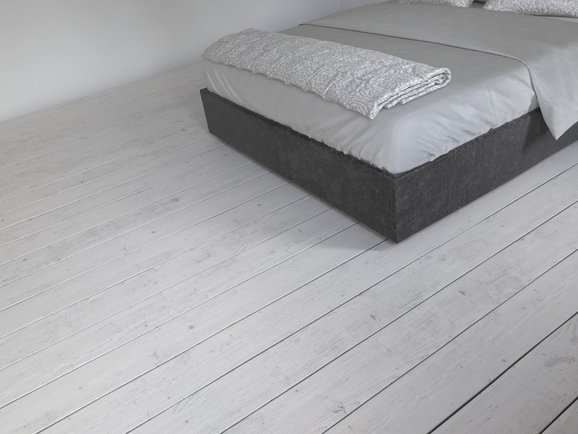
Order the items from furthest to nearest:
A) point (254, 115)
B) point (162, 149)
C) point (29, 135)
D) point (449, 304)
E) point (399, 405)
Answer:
point (29, 135) → point (162, 149) → point (254, 115) → point (449, 304) → point (399, 405)

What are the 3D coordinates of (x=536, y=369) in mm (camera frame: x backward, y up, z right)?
(-1410, -434, 697)

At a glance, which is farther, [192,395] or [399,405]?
[192,395]

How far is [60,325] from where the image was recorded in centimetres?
184

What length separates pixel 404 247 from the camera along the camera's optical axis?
1955 millimetres

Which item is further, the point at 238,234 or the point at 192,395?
the point at 238,234

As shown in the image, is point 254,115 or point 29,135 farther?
point 29,135

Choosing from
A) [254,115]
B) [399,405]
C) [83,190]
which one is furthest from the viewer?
[83,190]

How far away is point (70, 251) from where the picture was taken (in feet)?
7.39

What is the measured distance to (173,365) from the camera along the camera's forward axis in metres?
1.60

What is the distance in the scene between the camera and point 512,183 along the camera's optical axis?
2.24m

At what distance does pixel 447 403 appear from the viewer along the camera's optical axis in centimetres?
136

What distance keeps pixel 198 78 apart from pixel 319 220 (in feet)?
8.47

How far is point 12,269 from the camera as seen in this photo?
2.19 metres

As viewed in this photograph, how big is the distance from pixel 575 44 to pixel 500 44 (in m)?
0.32

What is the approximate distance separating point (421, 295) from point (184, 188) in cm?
142

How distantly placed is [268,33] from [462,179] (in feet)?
4.52

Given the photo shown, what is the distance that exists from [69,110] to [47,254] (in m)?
2.16

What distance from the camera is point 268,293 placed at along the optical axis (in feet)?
6.01

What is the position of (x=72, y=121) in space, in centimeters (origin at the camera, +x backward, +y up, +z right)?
(-378, 71, -164)

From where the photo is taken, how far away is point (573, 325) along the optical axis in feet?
4.99

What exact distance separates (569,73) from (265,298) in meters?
1.54

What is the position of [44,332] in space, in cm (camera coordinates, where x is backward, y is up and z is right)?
(-181, -42, -88)
